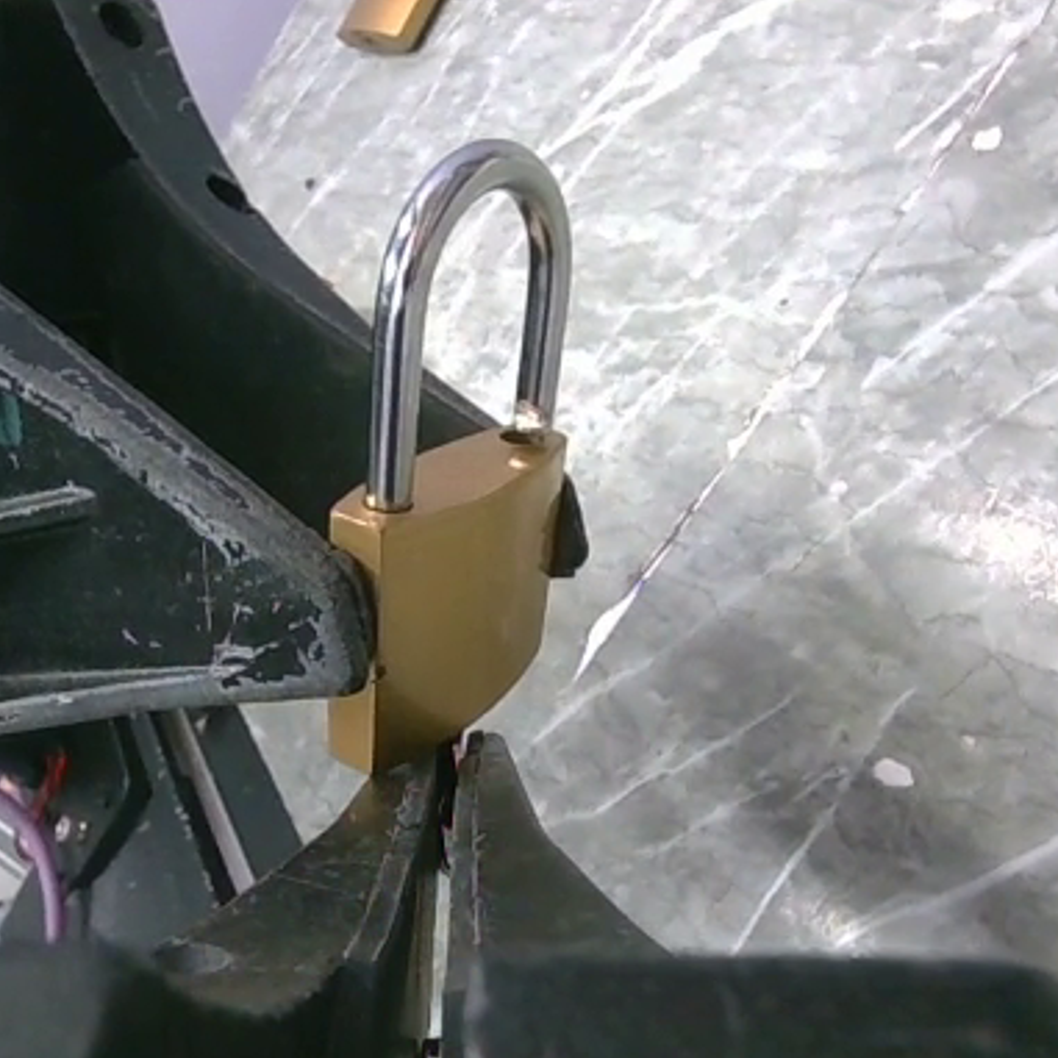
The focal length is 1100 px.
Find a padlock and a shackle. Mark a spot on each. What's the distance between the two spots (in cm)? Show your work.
Padlock: pixel (451, 526), depth ≈ 11.6 cm
Shackle: pixel (481, 168), depth ≈ 10.3 cm
Gap across the image ≈ 3.3 cm
Depth gap = 11.6 − 10.3 = 1.3 cm
Distance = √(gap across the image² + depth gap²) = √(3.3² + 1.3²) = 3.5 cm
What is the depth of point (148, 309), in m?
0.167
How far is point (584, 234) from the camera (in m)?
0.339
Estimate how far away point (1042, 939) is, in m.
0.176
